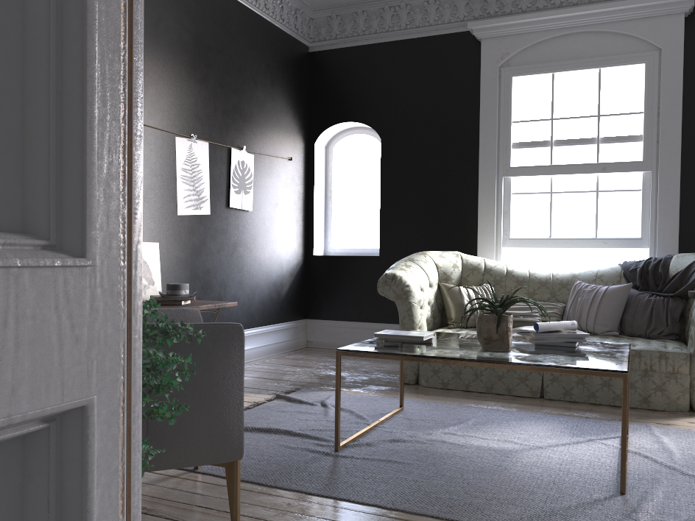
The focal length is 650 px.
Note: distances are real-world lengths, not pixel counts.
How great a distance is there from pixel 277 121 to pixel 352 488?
4.90m

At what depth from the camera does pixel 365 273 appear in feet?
24.3

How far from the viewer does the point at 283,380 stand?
558 centimetres

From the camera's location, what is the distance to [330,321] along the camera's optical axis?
24.9ft

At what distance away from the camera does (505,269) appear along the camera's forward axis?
6163 mm

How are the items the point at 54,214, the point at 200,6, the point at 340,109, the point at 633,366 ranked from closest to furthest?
the point at 54,214, the point at 633,366, the point at 200,6, the point at 340,109

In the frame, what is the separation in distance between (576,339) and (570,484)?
3.02 ft

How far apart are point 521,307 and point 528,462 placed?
2413mm

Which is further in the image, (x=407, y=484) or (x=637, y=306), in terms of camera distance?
(x=637, y=306)

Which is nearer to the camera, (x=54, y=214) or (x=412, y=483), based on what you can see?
(x=54, y=214)

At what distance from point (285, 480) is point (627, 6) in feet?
17.7

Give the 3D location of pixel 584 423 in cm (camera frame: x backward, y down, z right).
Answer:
(-422, 106, 153)

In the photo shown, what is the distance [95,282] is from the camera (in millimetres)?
771

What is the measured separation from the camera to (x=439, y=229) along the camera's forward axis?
706cm

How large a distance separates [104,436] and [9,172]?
33cm

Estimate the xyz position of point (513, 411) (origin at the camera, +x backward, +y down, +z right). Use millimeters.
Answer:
(-4517, 1048, 1150)

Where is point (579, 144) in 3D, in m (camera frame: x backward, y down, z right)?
(-6.41, -1.13, 2.25)

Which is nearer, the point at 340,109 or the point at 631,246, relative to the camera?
the point at 631,246

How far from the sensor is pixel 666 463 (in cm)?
338

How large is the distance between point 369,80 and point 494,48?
1.42 m

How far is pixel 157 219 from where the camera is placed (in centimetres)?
530

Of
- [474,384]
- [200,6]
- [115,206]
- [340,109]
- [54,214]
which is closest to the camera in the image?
[54,214]

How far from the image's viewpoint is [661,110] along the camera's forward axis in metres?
6.08
